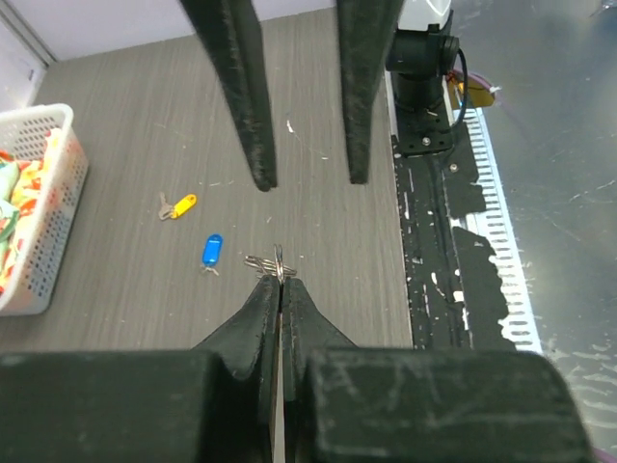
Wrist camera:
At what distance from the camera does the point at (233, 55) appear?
The depth of the point at (233, 55) is 10.9 centimetres.

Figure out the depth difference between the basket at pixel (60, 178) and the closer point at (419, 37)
Relative to the camera, the basket at pixel (60, 178) is deeper than the point at (419, 37) by 10.9 centimetres.

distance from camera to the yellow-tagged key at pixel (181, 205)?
In this image, the depth of the yellow-tagged key at pixel (181, 205) is roughly 61.8 centimetres.

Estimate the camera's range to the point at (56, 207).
The distance from the camera to the point at (56, 207) is 59.3 centimetres.

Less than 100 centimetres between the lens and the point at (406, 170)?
Yes

